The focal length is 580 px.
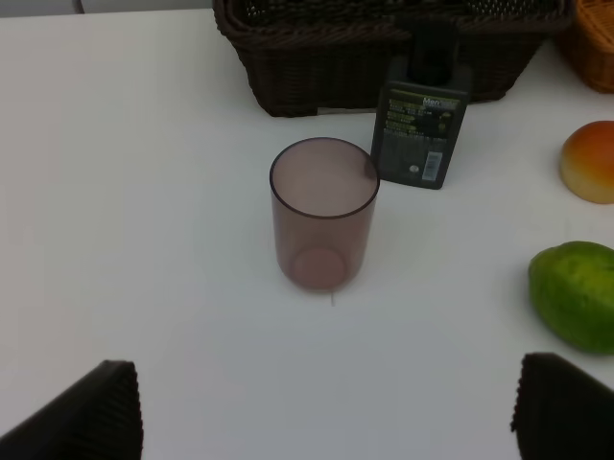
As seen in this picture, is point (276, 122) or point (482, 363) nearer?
point (482, 363)

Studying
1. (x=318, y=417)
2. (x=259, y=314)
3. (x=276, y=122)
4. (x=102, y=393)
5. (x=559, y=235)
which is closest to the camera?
(x=102, y=393)

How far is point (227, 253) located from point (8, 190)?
0.606 feet

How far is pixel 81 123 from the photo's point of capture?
51.3cm

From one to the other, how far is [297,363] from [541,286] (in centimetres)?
17.0

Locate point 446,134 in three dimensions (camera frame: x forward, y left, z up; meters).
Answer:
(0.433, -0.100, 0.074)

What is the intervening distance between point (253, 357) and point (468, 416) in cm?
14.2

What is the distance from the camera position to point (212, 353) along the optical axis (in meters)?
0.388

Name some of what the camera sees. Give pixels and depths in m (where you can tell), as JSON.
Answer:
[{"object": "dark brown basket", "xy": [316, 57], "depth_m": 0.467}, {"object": "dark green pump bottle", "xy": [423, 126], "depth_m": 0.431}, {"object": "mauve cup", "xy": [321, 213]}, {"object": "peach-like fruit", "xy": [588, 162], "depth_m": 0.465}]

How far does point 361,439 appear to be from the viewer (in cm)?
35.7

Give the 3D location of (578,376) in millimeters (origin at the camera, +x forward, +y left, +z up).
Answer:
(106, -48, -26)

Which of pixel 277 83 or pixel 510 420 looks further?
pixel 277 83

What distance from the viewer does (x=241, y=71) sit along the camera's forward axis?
1.861 ft

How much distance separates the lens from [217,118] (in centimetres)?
52.6

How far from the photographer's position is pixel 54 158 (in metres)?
0.486

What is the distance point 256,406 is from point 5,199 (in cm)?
26.1

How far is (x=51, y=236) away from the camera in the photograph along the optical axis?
1.439 feet

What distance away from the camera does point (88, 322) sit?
0.397 metres
